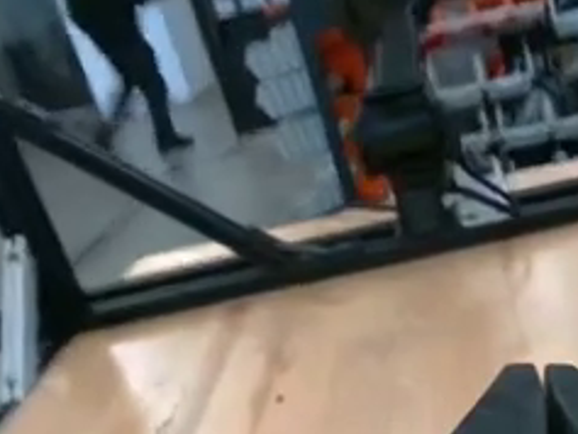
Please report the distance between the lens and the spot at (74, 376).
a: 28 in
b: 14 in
a

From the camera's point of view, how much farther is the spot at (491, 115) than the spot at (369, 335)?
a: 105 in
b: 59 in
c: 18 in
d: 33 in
b

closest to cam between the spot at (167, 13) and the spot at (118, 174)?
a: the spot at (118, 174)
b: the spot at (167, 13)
a

